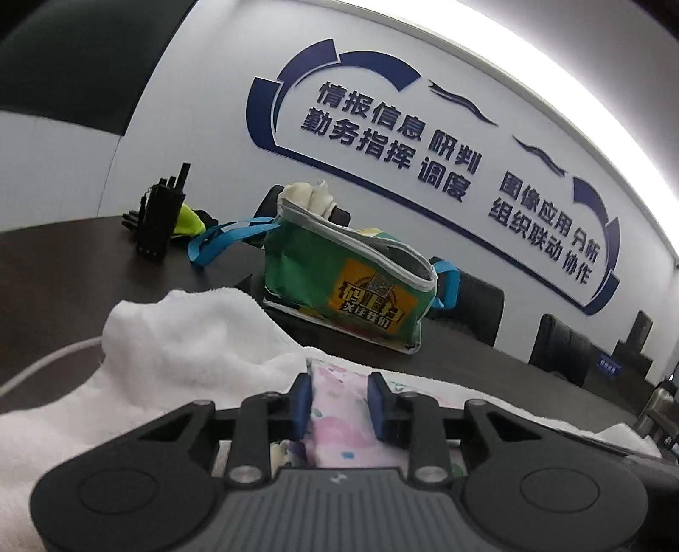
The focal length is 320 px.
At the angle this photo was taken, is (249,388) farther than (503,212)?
No

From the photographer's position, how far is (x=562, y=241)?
231.8cm

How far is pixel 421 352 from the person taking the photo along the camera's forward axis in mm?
568

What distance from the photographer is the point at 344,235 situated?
44.3 cm

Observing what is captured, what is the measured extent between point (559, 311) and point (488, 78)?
2.259 metres

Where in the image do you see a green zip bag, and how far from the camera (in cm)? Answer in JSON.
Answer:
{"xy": [348, 280], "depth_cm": 46.6}

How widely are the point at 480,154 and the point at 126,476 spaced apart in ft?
8.946

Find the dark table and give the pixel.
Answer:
(64, 263)

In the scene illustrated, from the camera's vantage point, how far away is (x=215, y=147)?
6.907 feet

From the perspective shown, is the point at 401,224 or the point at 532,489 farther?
the point at 401,224

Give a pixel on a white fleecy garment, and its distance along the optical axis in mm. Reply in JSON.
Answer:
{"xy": [191, 336], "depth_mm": 196}

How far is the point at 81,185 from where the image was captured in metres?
1.385

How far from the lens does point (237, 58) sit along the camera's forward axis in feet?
6.200

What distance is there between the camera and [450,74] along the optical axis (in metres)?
1.949

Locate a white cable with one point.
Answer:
(44, 359)

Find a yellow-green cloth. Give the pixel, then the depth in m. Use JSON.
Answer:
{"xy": [187, 221], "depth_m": 0.537}

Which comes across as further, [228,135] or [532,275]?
[532,275]

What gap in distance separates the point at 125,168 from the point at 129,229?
6.163 feet

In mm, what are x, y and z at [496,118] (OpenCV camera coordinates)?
(1335, -1579, 2041)

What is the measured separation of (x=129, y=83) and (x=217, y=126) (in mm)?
856

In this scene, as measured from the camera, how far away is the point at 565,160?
6.870ft

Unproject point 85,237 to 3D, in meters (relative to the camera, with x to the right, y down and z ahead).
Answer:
(-0.408, -0.111, 0.377)
